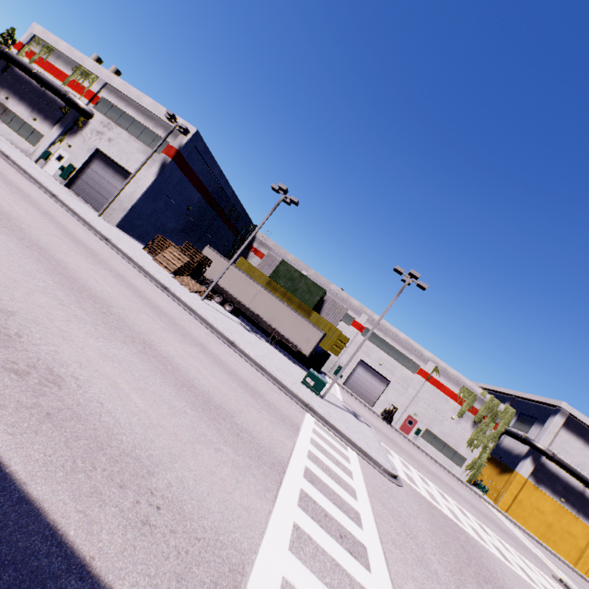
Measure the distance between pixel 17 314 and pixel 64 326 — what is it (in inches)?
34.2

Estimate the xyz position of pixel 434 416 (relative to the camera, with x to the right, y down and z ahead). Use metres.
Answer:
(18.81, 16.34, 39.47)

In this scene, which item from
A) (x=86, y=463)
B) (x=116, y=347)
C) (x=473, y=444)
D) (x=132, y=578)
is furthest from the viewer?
(x=473, y=444)

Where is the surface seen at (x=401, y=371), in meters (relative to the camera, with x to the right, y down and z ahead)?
(14.92, 10.69, 40.97)

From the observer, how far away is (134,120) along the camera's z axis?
88.2ft

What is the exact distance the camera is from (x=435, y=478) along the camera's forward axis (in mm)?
24062

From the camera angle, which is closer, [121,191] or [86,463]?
[86,463]

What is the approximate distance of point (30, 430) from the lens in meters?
3.62

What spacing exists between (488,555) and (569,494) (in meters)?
36.5

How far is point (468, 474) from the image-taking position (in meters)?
37.6

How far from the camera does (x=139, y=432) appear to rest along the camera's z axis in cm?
491

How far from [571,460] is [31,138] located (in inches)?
2763

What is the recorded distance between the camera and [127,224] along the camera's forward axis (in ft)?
84.1

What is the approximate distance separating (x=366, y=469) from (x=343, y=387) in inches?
1085

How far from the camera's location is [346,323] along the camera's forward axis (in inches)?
1698

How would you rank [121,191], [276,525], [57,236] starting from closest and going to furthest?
[276,525], [57,236], [121,191]

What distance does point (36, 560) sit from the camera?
257 cm

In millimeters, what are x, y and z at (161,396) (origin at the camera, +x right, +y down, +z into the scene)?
(-2884, 2205, 6387)

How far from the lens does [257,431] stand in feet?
26.9

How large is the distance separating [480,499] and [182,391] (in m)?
41.7

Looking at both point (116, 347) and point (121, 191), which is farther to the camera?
point (121, 191)

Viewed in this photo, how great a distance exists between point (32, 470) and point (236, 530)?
286 centimetres
